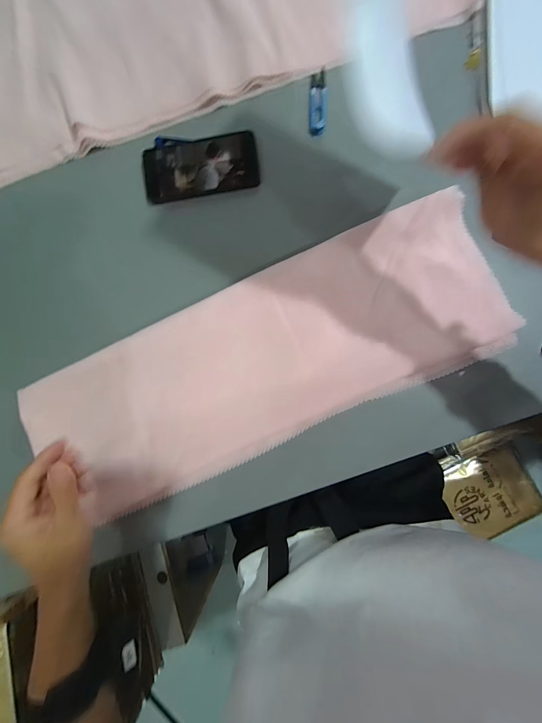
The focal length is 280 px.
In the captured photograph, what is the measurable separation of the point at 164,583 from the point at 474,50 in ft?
3.877

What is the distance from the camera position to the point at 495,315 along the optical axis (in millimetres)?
356

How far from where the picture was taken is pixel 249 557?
1.461 ft

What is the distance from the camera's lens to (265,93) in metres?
0.409

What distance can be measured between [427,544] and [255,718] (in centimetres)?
21.6

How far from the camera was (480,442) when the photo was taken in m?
0.849

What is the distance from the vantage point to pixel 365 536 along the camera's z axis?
0.356 meters

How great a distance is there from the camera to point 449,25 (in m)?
0.405

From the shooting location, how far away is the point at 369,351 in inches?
14.32

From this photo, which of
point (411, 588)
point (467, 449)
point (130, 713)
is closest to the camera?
point (411, 588)

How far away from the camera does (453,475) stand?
3.033 ft

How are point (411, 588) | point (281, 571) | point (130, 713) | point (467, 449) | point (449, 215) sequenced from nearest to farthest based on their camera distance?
point (411, 588) < point (449, 215) < point (281, 571) < point (130, 713) < point (467, 449)

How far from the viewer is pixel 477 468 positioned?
3.003 ft

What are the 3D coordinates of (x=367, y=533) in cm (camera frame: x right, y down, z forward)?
(12.3, 21.8, 36.1)

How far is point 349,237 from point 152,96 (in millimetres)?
360

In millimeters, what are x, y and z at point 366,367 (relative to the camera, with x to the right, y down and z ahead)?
(123, 8, 362)

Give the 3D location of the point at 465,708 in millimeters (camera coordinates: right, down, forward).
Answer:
(120, 214, 176)

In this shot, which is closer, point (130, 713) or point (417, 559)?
point (417, 559)

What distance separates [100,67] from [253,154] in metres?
0.272

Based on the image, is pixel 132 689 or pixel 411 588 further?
pixel 132 689

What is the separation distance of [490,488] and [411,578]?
0.869m

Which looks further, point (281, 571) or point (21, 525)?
point (281, 571)

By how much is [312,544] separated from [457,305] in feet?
1.237
